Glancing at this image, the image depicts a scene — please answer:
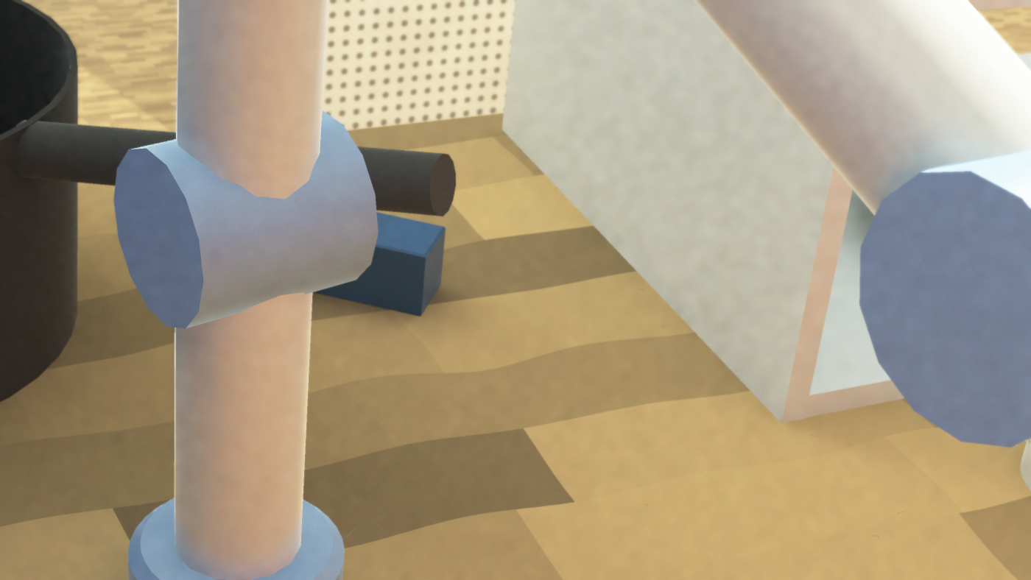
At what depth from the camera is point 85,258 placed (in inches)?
33.02

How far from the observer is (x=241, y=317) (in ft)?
1.819

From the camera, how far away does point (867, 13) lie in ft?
1.199

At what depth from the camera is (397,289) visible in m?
0.819

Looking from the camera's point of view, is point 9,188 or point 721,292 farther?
point 721,292

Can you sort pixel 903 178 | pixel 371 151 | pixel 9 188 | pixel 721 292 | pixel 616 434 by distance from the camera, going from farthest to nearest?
pixel 721 292 > pixel 616 434 > pixel 9 188 > pixel 371 151 > pixel 903 178

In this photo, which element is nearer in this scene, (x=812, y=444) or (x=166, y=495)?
(x=166, y=495)

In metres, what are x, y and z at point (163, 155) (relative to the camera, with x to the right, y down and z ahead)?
(-0.100, -0.038, 0.531)

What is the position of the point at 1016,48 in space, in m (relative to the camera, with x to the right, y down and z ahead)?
(0.762, -0.367, 2.840)

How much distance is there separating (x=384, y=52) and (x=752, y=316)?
149.3 centimetres

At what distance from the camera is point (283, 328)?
0.562m

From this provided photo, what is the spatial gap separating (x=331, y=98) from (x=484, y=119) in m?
1.250

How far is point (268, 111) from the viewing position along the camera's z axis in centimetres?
52.1

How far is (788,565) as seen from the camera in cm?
69.6

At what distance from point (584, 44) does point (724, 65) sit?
128mm

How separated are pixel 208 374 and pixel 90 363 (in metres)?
0.217

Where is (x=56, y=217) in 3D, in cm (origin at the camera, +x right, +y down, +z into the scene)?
(-18.1, -2.9, 73.4)

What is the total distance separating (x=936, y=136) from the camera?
0.359 metres

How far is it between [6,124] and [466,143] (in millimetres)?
251

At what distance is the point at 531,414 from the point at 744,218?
12.1cm

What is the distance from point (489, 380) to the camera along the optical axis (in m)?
0.784

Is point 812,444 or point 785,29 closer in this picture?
point 785,29

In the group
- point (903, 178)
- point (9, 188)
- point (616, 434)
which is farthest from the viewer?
point (616, 434)
